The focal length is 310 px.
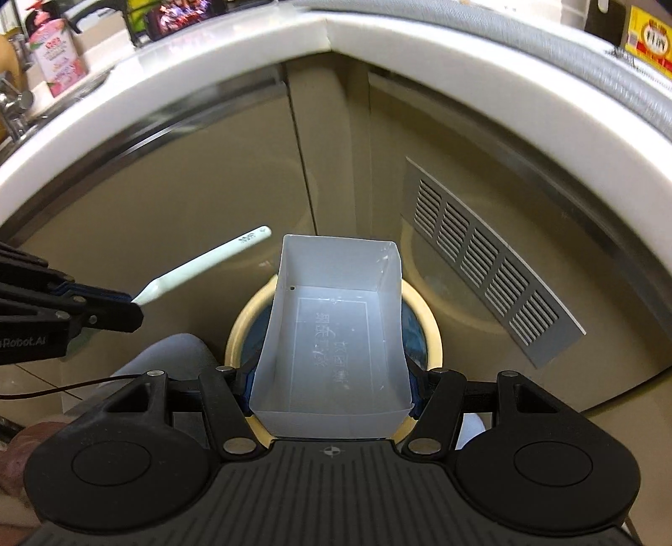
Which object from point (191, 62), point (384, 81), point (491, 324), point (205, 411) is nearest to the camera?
point (205, 411)

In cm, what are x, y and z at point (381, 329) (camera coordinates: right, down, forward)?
(2.1, 2.1, 13.7)

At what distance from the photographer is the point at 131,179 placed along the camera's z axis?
250mm

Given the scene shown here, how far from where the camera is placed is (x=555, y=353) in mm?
207

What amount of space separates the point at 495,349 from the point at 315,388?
9.86 inches

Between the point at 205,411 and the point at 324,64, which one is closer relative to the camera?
the point at 205,411

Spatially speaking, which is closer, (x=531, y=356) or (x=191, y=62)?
(x=191, y=62)

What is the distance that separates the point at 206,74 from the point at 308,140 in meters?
0.15

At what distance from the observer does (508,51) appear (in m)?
0.14

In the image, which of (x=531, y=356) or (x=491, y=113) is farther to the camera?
(x=531, y=356)

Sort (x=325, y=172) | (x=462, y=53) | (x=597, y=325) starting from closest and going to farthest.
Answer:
1. (x=462, y=53)
2. (x=597, y=325)
3. (x=325, y=172)

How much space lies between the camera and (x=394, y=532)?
0.113 ft

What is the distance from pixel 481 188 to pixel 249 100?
0.23 m

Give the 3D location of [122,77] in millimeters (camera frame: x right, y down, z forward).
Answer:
(-231, -223, 230)

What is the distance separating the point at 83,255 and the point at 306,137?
0.29 m

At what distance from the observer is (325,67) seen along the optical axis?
0.886 feet

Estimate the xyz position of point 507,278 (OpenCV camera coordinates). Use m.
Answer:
(0.144, -0.003, 0.233)

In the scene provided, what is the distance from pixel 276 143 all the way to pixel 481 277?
0.818ft

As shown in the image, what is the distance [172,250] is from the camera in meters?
0.34

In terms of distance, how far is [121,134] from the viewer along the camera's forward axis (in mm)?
209

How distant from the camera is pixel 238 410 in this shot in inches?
2.78

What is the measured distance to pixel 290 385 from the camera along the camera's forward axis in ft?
0.39

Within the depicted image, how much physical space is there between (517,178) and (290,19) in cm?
26.3
